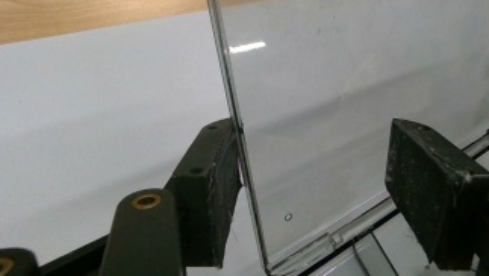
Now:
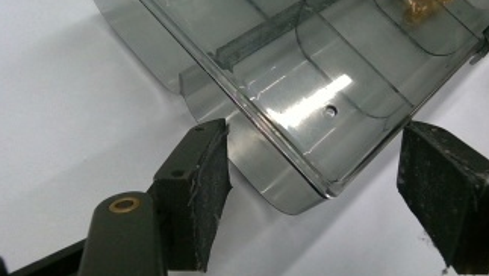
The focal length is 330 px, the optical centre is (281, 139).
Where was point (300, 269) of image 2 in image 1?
out of view
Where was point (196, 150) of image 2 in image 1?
on the gripper
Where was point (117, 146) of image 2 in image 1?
out of view
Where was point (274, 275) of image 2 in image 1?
out of view
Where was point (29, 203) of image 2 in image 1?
out of view
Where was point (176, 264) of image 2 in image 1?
on the gripper
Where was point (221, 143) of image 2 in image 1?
on the gripper
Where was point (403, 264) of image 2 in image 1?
out of view
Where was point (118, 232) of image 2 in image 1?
on the gripper
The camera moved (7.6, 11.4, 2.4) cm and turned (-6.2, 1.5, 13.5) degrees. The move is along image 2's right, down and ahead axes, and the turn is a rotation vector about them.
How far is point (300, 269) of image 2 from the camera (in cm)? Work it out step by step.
Same point in image 1: out of view, so can't triangulate
Depth by eye ≈ 12.1 cm
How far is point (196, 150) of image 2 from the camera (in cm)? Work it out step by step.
Same point in image 1: it moves with the camera, so can't triangulate
Depth by eye ≈ 8.2 cm
